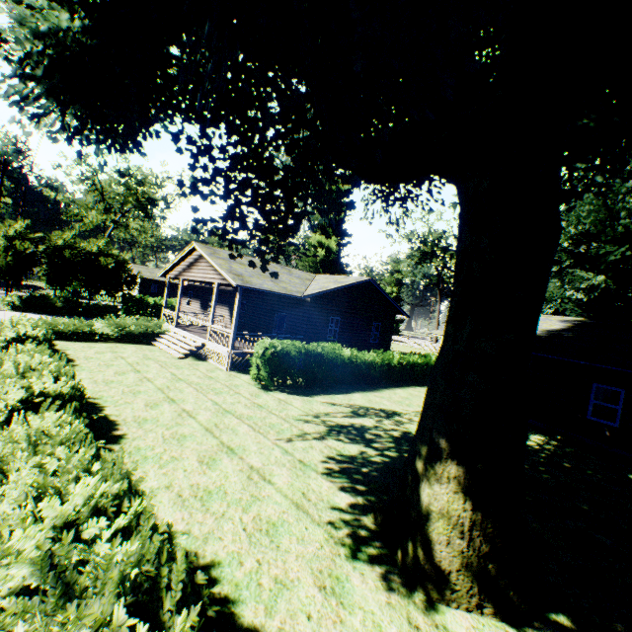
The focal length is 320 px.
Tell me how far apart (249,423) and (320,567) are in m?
5.67

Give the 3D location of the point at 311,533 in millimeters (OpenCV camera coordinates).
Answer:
(-79, 3884, 5637)

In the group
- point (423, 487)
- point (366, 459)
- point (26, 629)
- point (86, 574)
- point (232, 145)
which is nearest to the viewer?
point (26, 629)

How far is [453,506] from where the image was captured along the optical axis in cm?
474

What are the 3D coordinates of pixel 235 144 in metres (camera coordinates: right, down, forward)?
(-2.12, -4.51, 8.32)

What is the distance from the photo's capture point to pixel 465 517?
4684 millimetres

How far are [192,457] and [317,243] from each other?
30610mm

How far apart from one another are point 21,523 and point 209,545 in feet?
8.47

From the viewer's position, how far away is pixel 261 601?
4215mm

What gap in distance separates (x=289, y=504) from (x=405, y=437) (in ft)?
19.5

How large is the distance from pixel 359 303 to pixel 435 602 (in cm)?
1933

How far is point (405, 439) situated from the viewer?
1086 cm

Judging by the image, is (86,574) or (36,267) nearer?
(86,574)

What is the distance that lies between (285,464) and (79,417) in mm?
4730

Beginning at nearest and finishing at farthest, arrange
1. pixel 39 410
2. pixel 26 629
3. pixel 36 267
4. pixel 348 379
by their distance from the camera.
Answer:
1. pixel 26 629
2. pixel 39 410
3. pixel 348 379
4. pixel 36 267

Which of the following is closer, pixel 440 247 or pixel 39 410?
pixel 39 410

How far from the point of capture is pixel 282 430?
1002 cm

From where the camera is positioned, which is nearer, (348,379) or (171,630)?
(171,630)

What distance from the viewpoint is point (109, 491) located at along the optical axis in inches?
163

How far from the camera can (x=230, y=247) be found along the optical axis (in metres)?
7.36

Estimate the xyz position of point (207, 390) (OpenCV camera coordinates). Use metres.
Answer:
(-4.36, 3.01, 12.75)

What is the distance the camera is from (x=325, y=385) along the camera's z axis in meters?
16.8

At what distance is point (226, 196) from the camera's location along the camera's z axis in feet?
28.7
